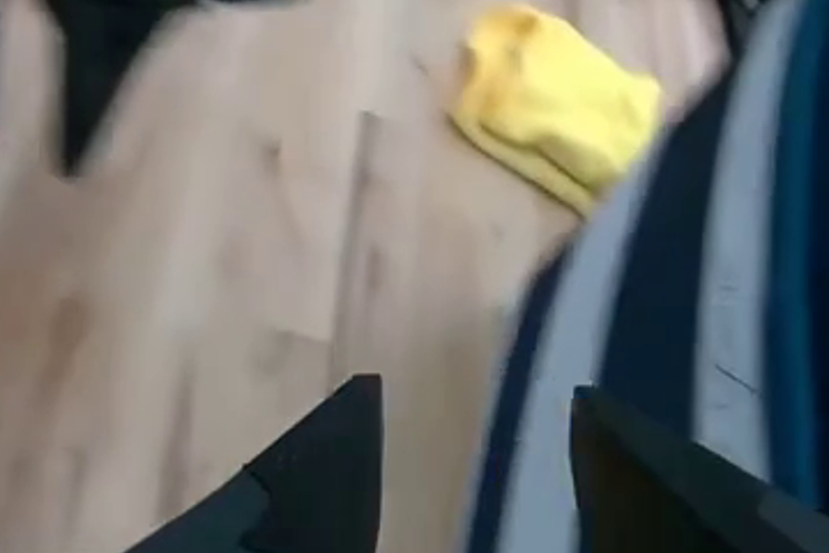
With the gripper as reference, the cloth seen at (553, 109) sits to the right.
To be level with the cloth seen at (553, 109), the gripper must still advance 43.5 centimeters.
